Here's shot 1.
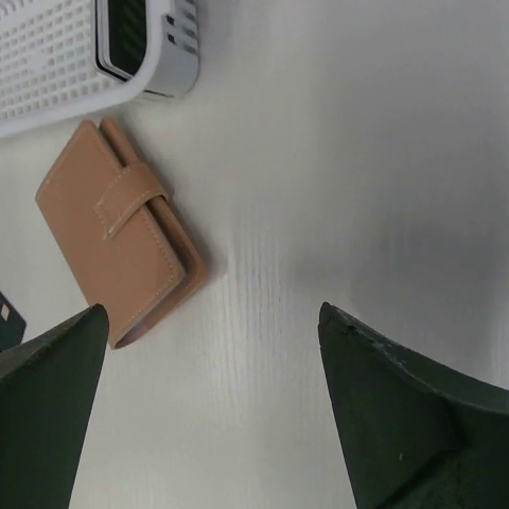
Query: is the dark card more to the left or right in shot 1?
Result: left
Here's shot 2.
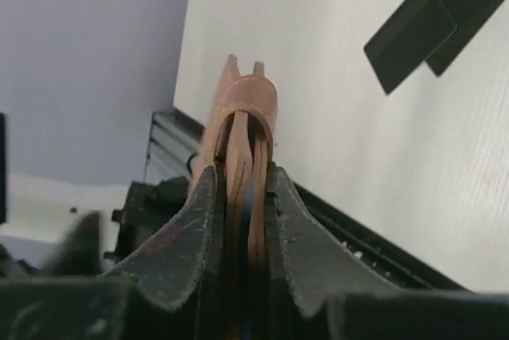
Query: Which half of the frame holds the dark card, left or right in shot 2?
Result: right
